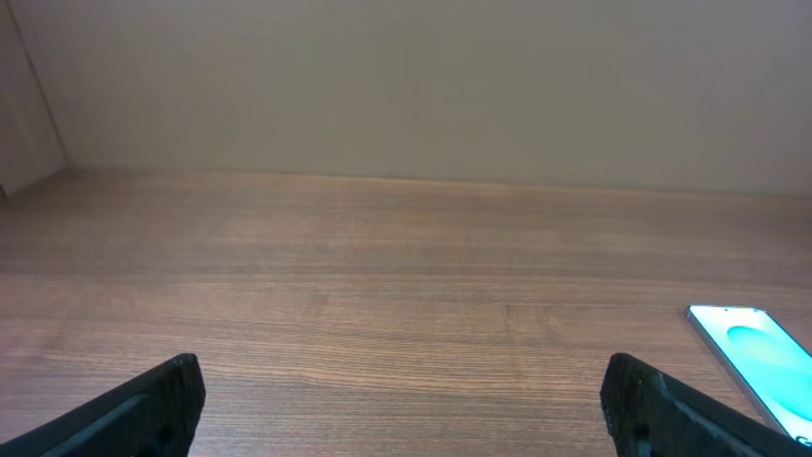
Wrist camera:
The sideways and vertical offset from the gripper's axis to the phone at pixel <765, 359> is 28.1 centimeters right and 15.9 centimeters down.
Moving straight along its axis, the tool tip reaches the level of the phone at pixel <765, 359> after 17.1 centimeters.
